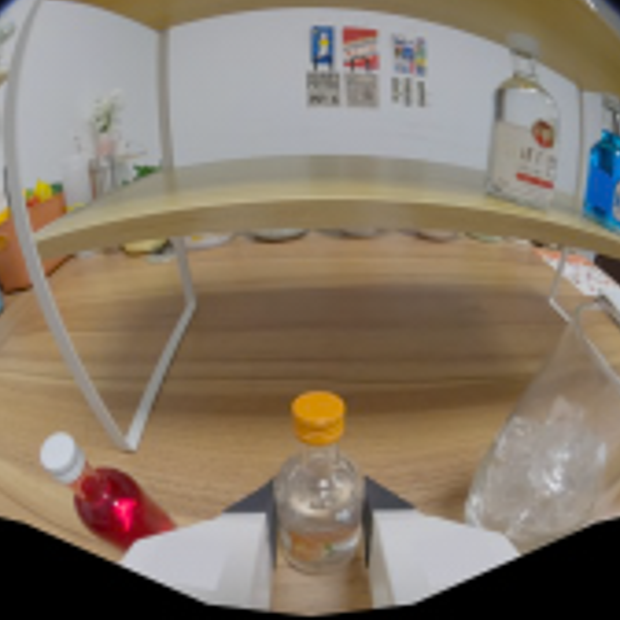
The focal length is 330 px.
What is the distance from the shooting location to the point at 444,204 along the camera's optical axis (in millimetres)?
106

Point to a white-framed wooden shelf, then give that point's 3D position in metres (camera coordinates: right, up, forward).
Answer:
[359,208], at (0.017, 0.035, 0.107)

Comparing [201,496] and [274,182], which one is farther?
[201,496]

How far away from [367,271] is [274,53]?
5.597 ft

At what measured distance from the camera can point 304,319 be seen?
32.9 cm

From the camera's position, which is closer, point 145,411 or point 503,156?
point 503,156

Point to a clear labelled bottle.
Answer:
(525,145)

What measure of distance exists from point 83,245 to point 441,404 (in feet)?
0.819

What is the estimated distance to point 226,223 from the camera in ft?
0.355

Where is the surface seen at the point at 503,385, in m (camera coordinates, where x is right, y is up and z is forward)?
(0.168, -0.064, 0.238)

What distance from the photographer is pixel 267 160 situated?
0.794ft

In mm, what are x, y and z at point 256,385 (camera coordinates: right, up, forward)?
(-43, -60, 249)

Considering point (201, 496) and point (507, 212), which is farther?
point (201, 496)

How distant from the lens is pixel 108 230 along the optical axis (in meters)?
0.106

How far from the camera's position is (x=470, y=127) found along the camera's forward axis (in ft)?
5.186

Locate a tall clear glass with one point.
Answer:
(559, 448)

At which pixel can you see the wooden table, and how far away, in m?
[341,337], 0.303 m

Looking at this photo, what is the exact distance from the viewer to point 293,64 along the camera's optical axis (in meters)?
1.407

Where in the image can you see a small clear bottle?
[319,500]

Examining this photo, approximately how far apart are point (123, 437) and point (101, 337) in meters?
0.173

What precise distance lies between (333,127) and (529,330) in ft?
5.545

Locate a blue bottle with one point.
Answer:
(607, 178)

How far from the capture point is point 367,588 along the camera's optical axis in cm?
11.5
